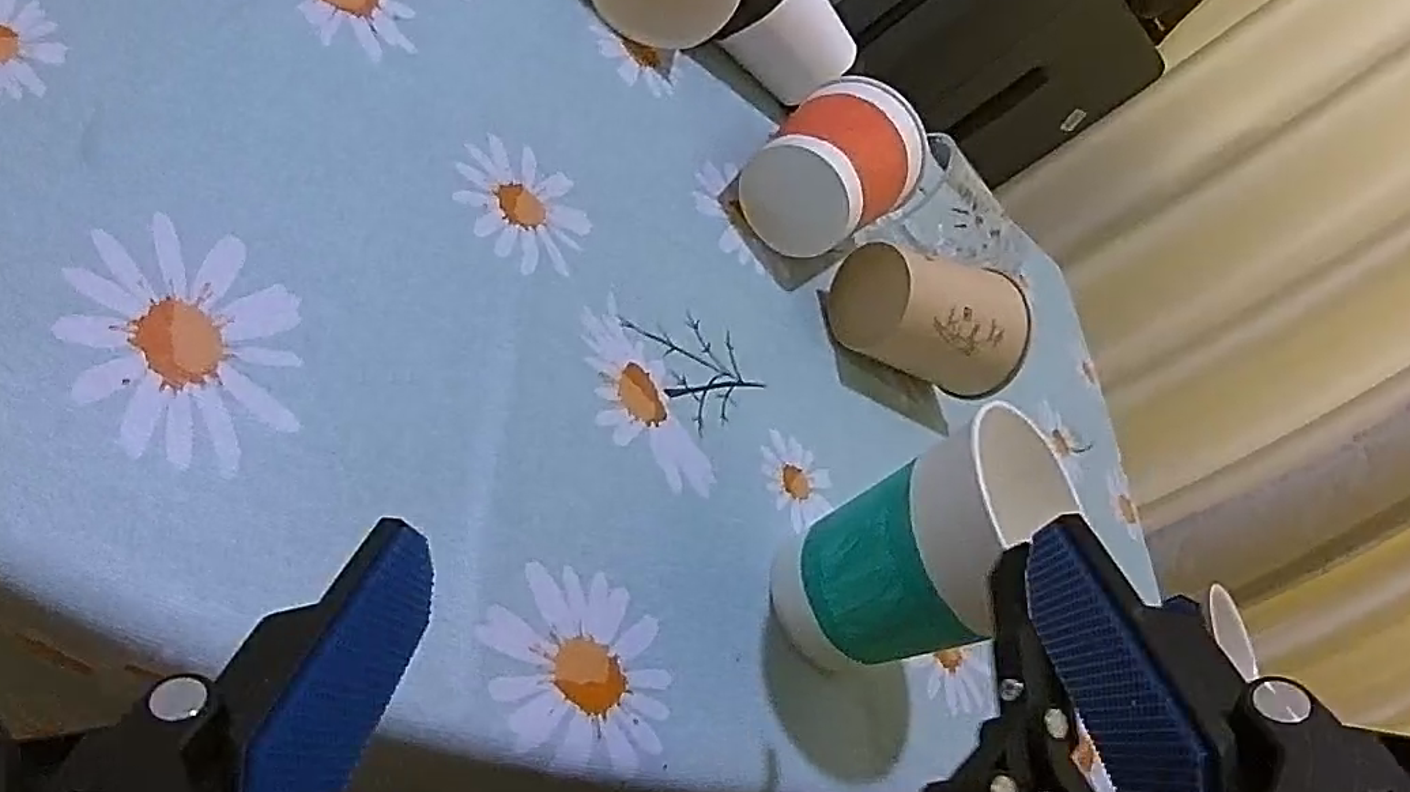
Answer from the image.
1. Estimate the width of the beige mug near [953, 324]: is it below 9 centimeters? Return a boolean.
true
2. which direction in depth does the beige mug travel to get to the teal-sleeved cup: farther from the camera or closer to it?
closer
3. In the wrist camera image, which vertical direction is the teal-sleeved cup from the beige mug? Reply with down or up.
down
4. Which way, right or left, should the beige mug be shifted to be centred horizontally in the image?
left
